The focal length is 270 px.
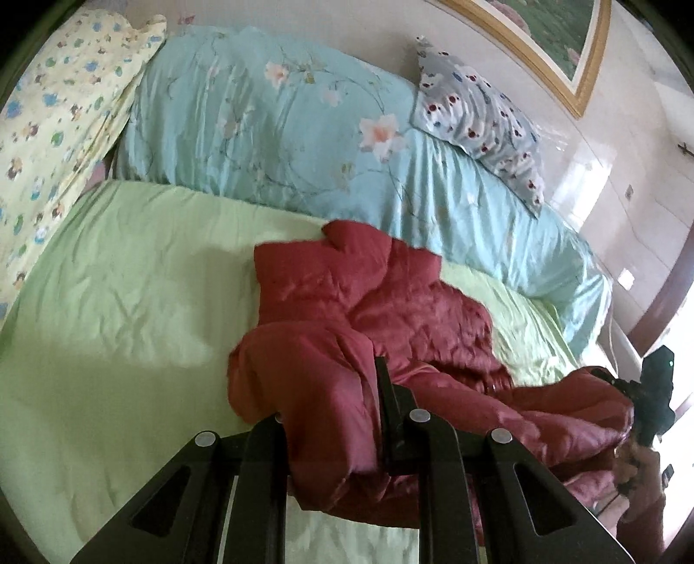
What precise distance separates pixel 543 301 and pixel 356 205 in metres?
1.006

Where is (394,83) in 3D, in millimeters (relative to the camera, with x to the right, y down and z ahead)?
(100, -444, 464)

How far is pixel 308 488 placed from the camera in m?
0.061

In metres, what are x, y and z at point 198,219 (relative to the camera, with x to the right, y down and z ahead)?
(-0.284, -0.129, 0.445)

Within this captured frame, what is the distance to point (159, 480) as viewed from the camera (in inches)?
1.61

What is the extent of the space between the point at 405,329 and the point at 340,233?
24.0 cm

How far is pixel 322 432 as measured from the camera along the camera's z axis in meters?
0.068

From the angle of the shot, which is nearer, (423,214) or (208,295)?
(208,295)

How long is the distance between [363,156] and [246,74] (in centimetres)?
30.9

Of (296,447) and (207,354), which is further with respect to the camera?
(207,354)

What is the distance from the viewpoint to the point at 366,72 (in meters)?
0.444

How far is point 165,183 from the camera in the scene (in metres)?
0.485

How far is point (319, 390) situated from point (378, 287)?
1.093 ft

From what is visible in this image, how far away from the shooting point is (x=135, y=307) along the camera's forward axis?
26.8 centimetres

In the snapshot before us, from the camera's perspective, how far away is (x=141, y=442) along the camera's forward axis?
0.167 m

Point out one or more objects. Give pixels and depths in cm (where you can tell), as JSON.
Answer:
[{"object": "grey patterned pillow", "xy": [477, 116], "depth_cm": 51.5}, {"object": "dark red quilted jacket", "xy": [382, 303], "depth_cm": 37.4}, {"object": "green bedsheet", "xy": [129, 303], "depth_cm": 26.8}, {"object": "light blue floral quilt", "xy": [282, 126], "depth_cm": 46.0}, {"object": "yellow patterned pillow", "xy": [47, 113]}]

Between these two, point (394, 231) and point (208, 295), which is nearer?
point (208, 295)

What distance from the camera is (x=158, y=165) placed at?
45.5 centimetres
